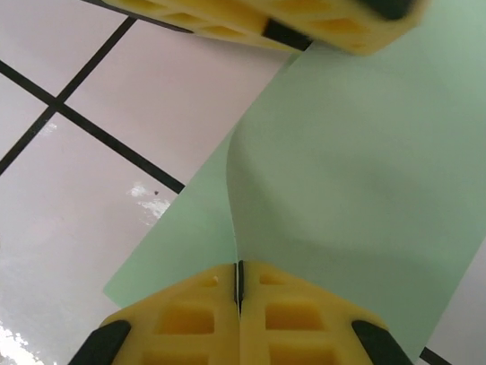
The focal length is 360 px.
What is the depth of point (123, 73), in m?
0.14
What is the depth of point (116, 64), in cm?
13.8
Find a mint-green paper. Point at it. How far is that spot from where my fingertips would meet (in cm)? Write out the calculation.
Where the fingertips would meet: pixel (239, 284), depth ≈ 9.3 cm
Mint-green paper: pixel (372, 169), depth ≈ 12.9 cm
Forward = object depth - fingertip depth = 12.9 - 9.3 = 3.6 cm
Right of the fingertips ≈ 4.9 cm
Down from the fingertips ≈ -2.8 cm
Straight-line distance = √(forward² + right² + down²) = √(3.6² + 4.9² + (-2.8)²) = 6.7 cm
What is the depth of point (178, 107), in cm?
13.5
